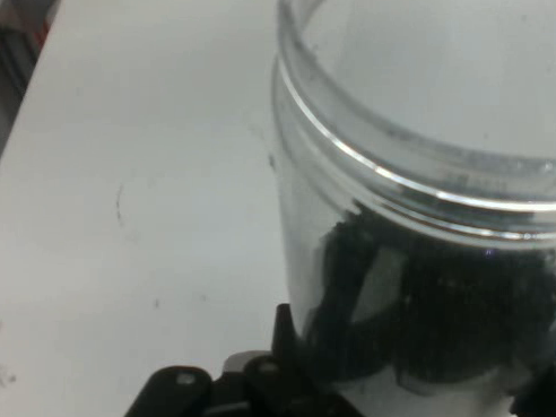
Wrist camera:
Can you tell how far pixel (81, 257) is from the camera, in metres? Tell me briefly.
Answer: From where the picture was taken, pixel (81, 257) is about 0.466 m away.
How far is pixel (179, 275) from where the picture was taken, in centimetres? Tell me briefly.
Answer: Along the camera's viewing axis, pixel (179, 275) is 44.8 cm out.
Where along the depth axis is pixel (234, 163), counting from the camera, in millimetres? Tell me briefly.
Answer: Pixel (234, 163) lies at roughly 508 mm from the camera.
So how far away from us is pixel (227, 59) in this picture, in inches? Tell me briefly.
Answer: Seen from the camera, pixel (227, 59) lies at a depth of 23.0 in.
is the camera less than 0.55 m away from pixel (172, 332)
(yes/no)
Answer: Yes.
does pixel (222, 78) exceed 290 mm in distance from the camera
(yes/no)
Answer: Yes.
